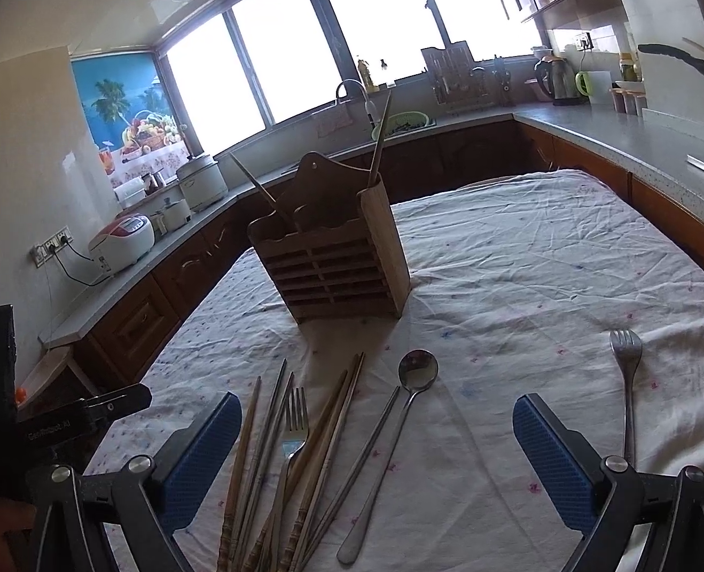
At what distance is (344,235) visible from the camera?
315 millimetres

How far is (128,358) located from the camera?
36.96 inches

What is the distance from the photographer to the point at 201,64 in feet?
6.35

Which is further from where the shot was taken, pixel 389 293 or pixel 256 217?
pixel 256 217

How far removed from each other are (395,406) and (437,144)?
1.32 metres

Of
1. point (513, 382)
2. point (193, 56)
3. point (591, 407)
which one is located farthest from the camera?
point (193, 56)

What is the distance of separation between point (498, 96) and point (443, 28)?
64.9 centimetres

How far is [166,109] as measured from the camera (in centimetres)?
200.3

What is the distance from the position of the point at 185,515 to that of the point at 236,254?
1.65m

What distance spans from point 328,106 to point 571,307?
6.937 feet

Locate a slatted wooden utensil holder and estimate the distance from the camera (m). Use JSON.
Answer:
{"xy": [330, 268], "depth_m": 0.346}

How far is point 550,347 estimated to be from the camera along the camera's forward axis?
23.4cm

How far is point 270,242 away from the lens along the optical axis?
0.35 metres

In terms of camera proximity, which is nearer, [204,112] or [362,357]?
[362,357]

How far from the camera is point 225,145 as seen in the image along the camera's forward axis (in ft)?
7.51

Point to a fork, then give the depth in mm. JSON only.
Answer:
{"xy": [291, 445], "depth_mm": 251}

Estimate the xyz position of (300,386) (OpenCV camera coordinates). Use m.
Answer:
(-0.051, 0.098, 0.308)

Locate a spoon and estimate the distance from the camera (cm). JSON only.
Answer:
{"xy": [419, 370], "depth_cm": 26.2}

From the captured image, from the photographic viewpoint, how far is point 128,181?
1681 millimetres

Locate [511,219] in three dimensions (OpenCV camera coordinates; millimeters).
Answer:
(236, -101, 442)
